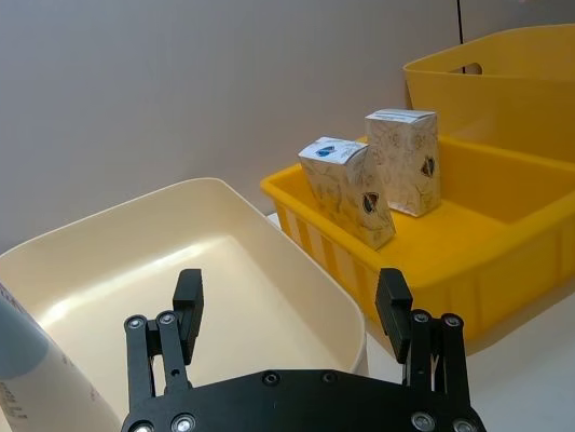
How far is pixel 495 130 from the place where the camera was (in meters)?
0.433

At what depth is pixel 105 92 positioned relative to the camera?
1.353 feet

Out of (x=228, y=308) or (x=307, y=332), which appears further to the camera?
(x=228, y=308)

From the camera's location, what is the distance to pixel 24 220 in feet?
1.386

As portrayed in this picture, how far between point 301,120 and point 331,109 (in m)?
0.043

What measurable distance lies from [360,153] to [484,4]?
380mm

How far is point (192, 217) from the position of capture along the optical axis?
18.76 inches

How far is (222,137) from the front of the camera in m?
0.478

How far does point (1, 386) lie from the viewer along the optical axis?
18.8 cm

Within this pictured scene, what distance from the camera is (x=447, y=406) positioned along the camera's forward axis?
11.6 cm

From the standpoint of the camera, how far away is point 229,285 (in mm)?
405

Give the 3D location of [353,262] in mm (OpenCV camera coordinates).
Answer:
(47, 33, 306)

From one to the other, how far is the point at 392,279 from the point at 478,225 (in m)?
0.263

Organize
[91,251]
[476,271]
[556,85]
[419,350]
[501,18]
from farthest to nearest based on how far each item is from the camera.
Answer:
[501,18], [91,251], [556,85], [476,271], [419,350]

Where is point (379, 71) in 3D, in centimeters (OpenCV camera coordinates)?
(11.6, -18.2, 53.3)

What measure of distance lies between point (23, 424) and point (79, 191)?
282mm

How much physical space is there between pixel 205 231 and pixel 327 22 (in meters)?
0.279

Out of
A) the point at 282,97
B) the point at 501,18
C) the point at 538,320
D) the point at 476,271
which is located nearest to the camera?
the point at 476,271

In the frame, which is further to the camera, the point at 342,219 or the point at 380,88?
the point at 380,88

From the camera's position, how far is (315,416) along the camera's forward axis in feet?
0.375

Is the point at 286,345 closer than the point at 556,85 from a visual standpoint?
Yes

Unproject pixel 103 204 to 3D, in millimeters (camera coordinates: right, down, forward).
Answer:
(-198, -12, 450)

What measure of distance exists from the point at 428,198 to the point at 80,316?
36.9 centimetres
